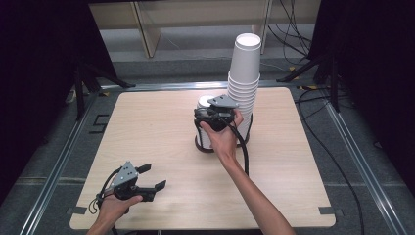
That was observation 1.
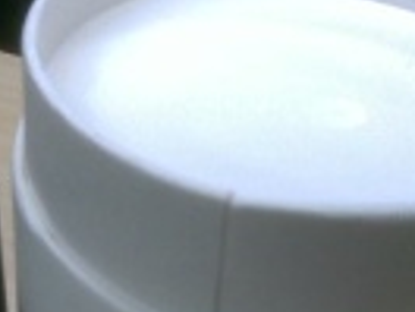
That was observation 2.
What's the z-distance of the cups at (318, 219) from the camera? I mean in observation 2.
4.9 centimeters

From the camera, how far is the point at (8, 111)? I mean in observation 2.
44.3 centimeters

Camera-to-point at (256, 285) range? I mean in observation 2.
5.2 centimeters

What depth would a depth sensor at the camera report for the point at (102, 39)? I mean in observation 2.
8.0 centimeters

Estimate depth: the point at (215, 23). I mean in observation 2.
8.6 centimeters

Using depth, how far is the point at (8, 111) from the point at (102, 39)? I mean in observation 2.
38.2 centimeters

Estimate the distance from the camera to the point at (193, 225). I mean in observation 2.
5.1 centimeters

